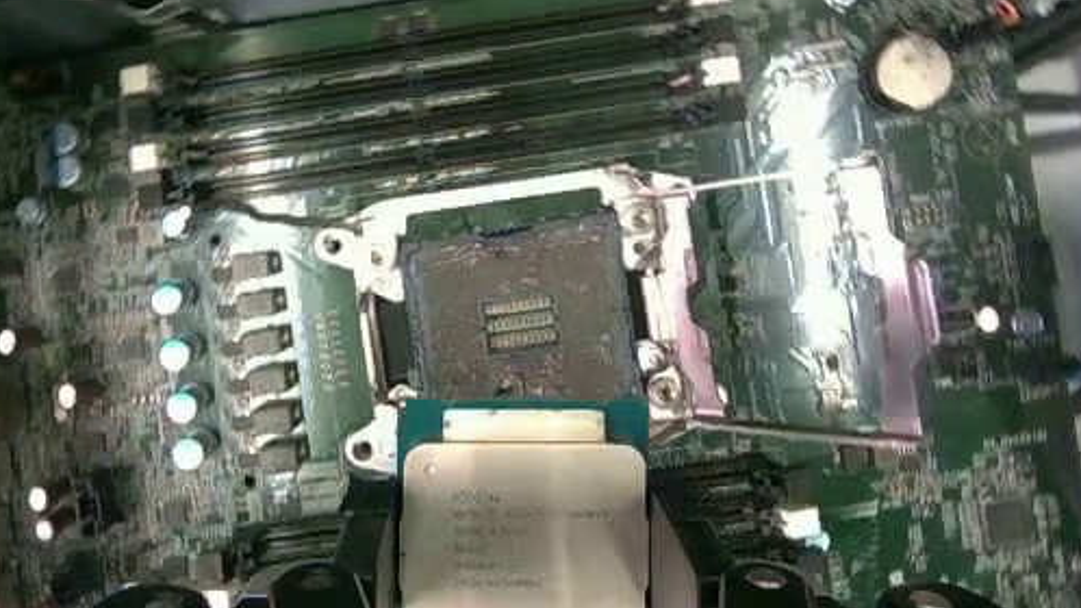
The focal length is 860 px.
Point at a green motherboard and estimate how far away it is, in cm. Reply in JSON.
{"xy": [22, 272], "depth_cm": 23.8}
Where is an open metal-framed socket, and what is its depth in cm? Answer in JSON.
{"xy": [517, 305], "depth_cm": 23.0}
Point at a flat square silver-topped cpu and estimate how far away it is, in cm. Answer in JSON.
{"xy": [526, 543], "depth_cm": 15.3}
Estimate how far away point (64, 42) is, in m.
0.232
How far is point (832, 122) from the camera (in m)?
0.234
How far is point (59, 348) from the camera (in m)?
0.237
